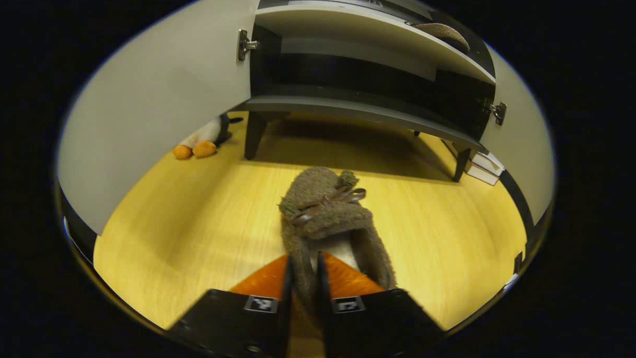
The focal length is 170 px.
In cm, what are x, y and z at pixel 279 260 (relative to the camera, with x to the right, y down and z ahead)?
(-3.2, 8.0, 12.5)

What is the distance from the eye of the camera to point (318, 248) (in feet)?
0.523

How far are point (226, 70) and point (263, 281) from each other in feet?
0.764

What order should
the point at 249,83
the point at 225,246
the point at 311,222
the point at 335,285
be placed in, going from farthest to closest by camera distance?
the point at 249,83 → the point at 225,246 → the point at 311,222 → the point at 335,285

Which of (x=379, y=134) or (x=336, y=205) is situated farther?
(x=379, y=134)

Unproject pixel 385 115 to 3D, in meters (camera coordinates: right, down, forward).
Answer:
(0.095, -0.101, 0.205)

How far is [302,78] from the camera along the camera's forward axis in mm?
391

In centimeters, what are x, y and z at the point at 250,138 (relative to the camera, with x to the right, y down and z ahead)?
(-11.8, -8.1, 27.0)

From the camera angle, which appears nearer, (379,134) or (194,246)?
(194,246)

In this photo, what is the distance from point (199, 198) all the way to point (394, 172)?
13.41 inches

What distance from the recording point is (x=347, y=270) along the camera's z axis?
0.108 meters

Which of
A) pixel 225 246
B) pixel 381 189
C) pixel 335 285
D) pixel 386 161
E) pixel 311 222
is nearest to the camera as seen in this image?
pixel 335 285

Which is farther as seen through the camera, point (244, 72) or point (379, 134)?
point (379, 134)

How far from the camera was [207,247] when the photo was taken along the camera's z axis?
0.151 meters

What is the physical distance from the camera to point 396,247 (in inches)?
6.89

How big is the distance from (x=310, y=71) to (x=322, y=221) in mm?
453

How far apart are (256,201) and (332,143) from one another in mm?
222

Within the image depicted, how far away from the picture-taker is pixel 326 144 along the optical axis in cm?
35.2

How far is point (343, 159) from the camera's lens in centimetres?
31.1

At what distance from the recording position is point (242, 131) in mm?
376

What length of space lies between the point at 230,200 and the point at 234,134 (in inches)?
9.17

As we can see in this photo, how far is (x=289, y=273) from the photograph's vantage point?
106mm

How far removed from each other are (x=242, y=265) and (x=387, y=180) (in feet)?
0.865
